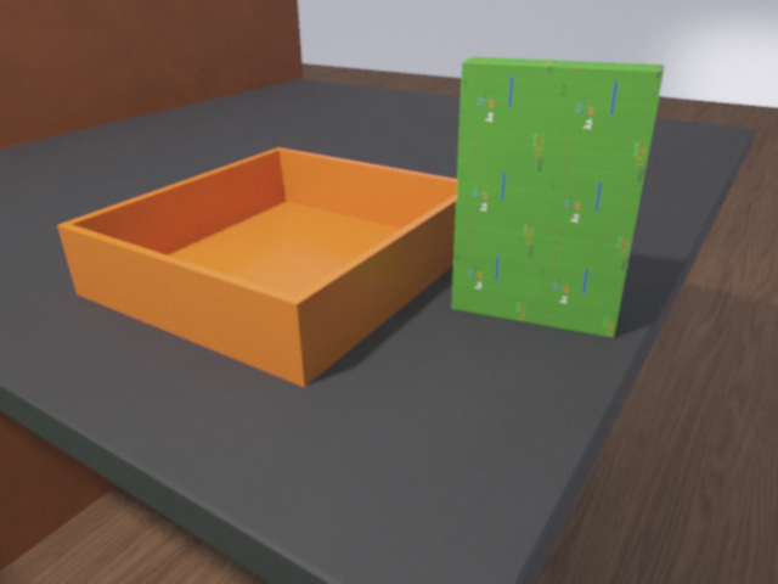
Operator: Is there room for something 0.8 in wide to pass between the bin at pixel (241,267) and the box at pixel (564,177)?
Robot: yes
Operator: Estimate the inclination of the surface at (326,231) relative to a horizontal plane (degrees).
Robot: 0 deg
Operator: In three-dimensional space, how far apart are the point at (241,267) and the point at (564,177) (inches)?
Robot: 10.7 in
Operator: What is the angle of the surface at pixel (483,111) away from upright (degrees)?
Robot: 0 deg
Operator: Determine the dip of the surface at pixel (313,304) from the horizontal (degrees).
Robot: 90 deg
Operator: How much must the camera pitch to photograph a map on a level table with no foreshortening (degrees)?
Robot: 62 deg
